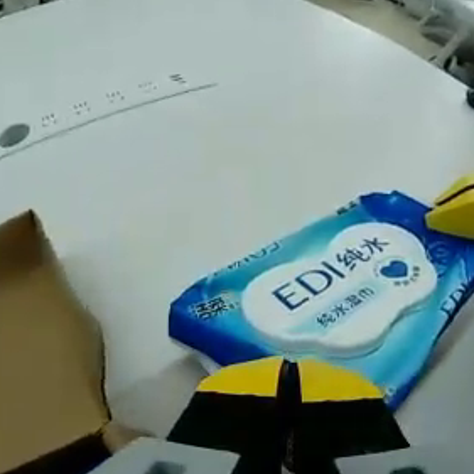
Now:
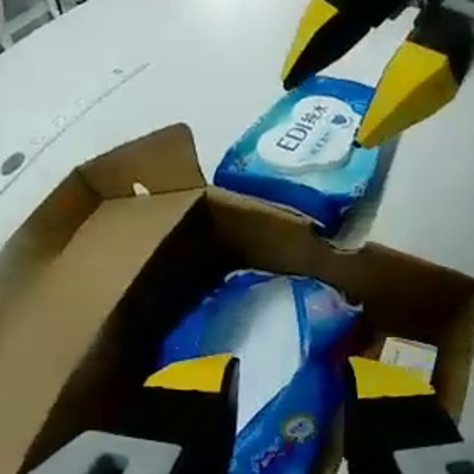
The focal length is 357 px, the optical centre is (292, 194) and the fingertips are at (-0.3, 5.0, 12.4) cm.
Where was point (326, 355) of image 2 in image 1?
out of view
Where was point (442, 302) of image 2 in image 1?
out of view
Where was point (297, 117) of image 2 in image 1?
[332, 252]
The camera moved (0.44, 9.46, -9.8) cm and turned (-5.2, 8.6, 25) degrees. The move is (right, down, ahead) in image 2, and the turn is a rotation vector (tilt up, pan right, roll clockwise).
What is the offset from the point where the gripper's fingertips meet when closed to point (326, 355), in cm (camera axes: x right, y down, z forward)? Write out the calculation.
Same point in image 1: out of view, so can't triangulate
Estimated depth ≈ 16.3 cm
Right of the camera ≈ 1.7 cm
Down from the camera ≈ 7.9 cm
From the fingertips = (right, down, depth) − fingertips = (1.7, 7.9, 16.3) − (-0.3, 5.0, 12.4) = (2.0, 2.9, 3.9) cm
Between the fingers? no
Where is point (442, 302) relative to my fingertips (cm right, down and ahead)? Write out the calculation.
Same point in image 1: out of view, so can't triangulate
Estimated depth ≈ 16.4 cm
Right of the camera ≈ 7.7 cm
Down from the camera ≈ 5.5 cm
From the fingertips = (right, down, depth) − fingertips = (7.7, 5.5, 16.4) − (-0.3, 5.0, 12.4) = (8.0, 0.5, 4.0) cm
Between the fingers? no
